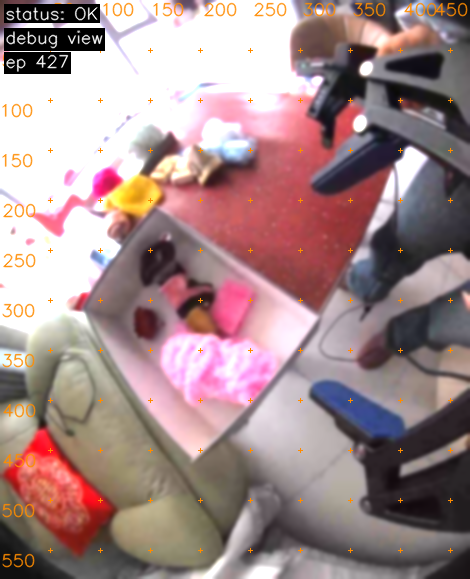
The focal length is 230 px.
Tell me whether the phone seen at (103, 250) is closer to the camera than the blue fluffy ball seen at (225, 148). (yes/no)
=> no
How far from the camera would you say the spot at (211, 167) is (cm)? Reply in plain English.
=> Relative to the camera, the spot at (211, 167) sits at a depth of 40 cm.
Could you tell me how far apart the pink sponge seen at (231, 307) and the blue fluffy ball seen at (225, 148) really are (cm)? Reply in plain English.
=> The 3D distance between the pink sponge seen at (231, 307) and the blue fluffy ball seen at (225, 148) comes to 33 cm.
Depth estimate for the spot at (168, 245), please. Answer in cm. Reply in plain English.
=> From the lens, the spot at (168, 245) is about 33 cm away.
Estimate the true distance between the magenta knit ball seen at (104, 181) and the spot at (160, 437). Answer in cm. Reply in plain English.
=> From the magenta knit ball seen at (104, 181) to the spot at (160, 437) it is 73 cm.
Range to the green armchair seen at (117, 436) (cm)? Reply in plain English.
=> In this image, the depth of the green armchair seen at (117, 436) is roughly 45 cm.
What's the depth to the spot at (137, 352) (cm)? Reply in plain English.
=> The spot at (137, 352) is at a depth of 33 cm.
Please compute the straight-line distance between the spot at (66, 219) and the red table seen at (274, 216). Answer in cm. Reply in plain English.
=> The estimated distance from the red table seen at (274, 216) to the spot at (66, 219) is 177 cm.
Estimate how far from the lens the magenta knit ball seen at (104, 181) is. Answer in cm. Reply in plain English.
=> From the viewpoint of this photo, the magenta knit ball seen at (104, 181) is 49 cm away.
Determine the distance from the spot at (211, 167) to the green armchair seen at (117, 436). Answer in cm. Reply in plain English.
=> The distance from the spot at (211, 167) to the green armchair seen at (117, 436) is 68 cm.
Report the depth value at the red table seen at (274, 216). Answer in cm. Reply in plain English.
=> The picture puts the red table seen at (274, 216) at a depth of 36 cm.
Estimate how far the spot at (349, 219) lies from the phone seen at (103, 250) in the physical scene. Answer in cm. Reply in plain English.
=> Measured in 3D, the distance from the phone seen at (103, 250) to the spot at (349, 219) is 52 cm.
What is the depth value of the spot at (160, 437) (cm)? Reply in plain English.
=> The spot at (160, 437) is at a depth of 52 cm.
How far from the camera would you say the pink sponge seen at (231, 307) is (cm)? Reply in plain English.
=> The pink sponge seen at (231, 307) is at a depth of 31 cm.
